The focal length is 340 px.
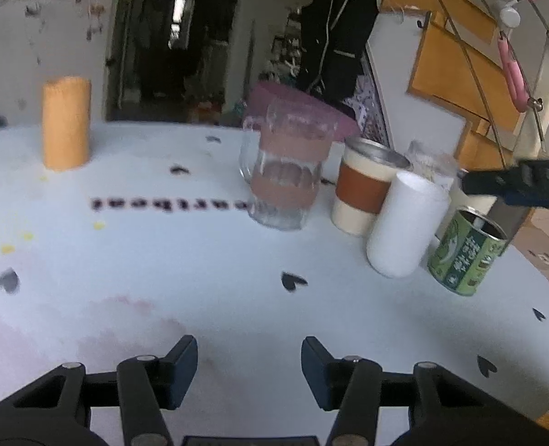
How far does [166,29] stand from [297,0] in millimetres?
2262

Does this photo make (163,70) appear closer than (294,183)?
No

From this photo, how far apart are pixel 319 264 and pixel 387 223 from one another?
0.077 metres

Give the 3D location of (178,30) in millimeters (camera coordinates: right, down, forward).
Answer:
(-1176, -2547, 3796)

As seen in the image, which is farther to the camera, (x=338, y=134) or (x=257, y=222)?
(x=338, y=134)

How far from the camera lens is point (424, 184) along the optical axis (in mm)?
322

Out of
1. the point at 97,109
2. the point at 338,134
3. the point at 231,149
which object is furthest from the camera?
the point at 97,109

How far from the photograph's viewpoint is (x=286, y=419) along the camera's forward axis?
17.6 cm

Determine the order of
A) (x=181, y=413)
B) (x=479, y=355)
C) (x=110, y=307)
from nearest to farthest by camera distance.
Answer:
(x=181, y=413)
(x=110, y=307)
(x=479, y=355)

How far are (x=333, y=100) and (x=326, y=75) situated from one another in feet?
0.322

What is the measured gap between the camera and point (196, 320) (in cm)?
22.9

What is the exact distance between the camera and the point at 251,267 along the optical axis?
297 mm

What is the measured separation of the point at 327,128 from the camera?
1.067 ft

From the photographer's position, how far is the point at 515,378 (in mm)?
242

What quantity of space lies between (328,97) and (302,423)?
113.1cm

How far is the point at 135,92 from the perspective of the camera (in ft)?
12.065

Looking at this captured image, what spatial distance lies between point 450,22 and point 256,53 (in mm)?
2001

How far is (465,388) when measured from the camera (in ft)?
0.245

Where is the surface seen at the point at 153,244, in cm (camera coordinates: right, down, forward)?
(-10.8, 1.8, 29.2)

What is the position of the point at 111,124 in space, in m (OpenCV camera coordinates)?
(-0.299, -0.193, 0.570)

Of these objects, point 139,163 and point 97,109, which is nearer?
point 139,163

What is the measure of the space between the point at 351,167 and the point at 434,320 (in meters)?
0.180

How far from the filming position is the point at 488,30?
38.14 inches
